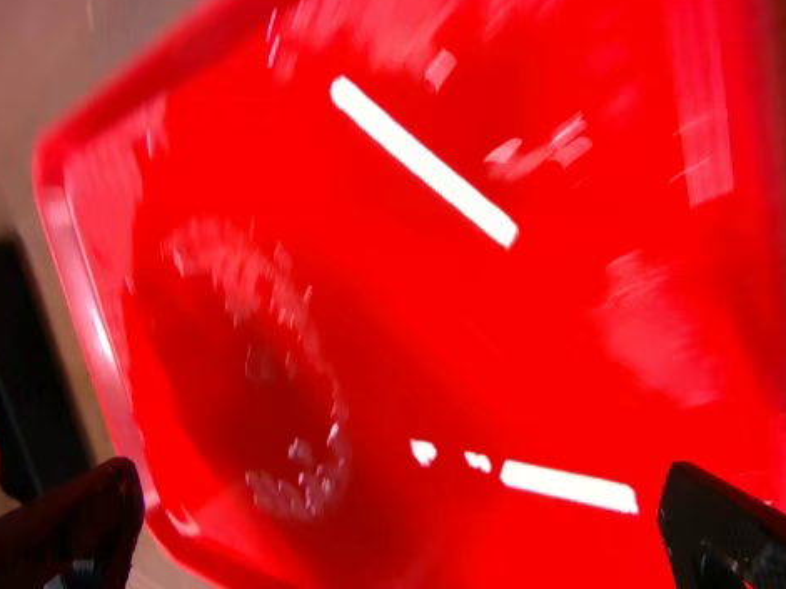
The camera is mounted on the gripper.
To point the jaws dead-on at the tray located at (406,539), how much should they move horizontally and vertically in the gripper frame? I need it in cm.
0.2cm right, then 12.4cm down

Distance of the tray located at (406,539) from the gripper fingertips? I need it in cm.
roughly 15.6cm

